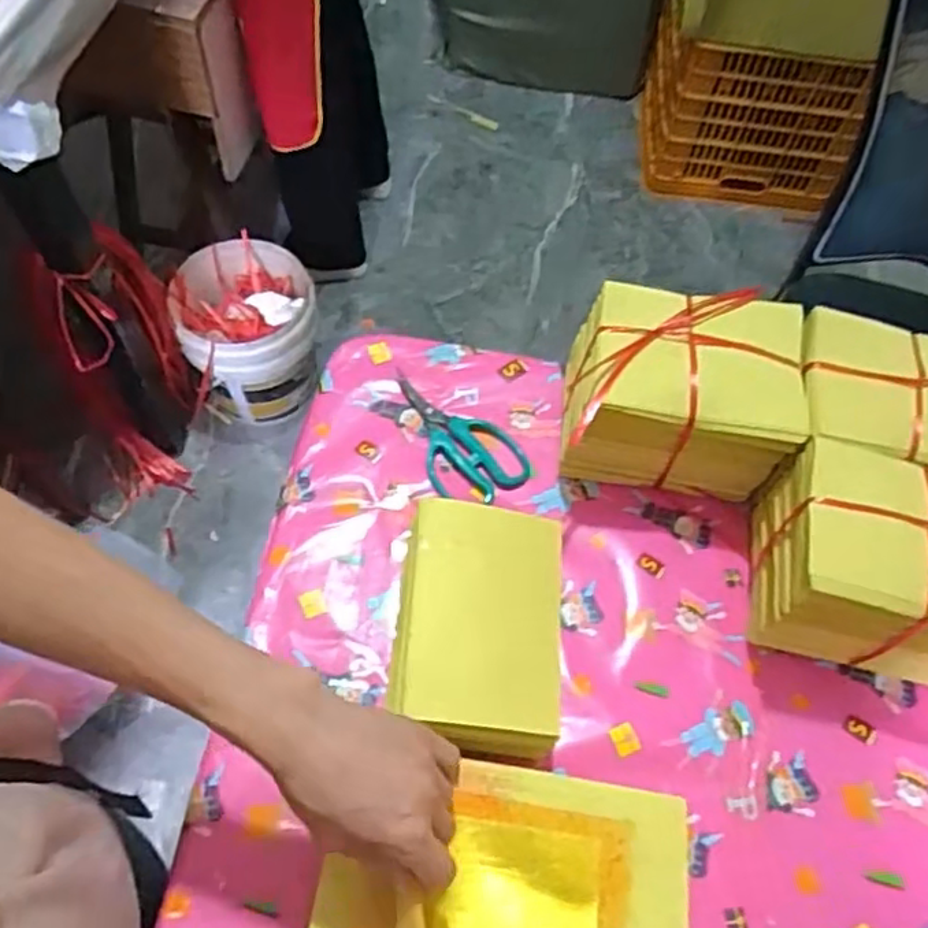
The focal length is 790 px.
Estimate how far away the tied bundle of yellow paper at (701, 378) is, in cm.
64.4
